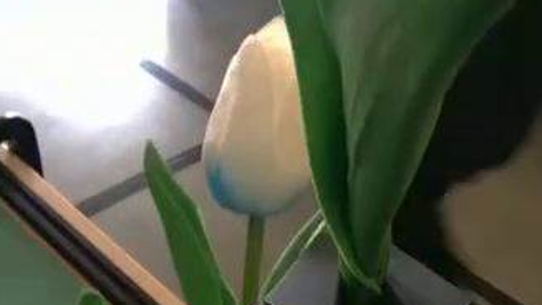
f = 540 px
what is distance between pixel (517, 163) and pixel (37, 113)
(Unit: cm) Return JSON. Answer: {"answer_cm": 188.5}
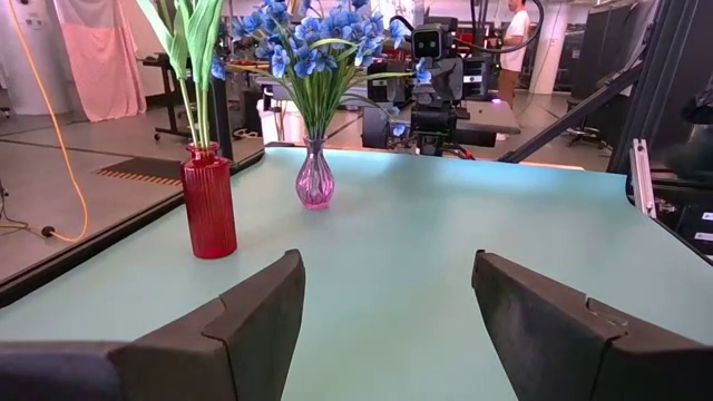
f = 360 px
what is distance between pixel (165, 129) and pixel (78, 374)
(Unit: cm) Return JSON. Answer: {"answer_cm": 486.9}
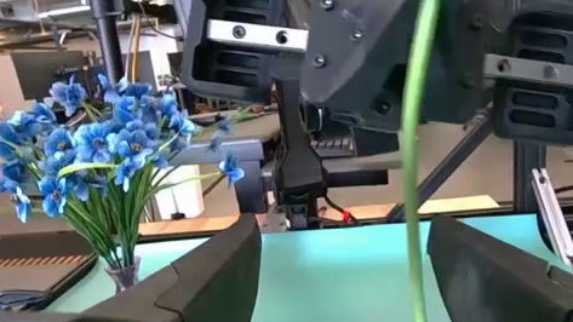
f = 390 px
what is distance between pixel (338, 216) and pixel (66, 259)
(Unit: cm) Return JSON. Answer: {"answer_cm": 272.4}
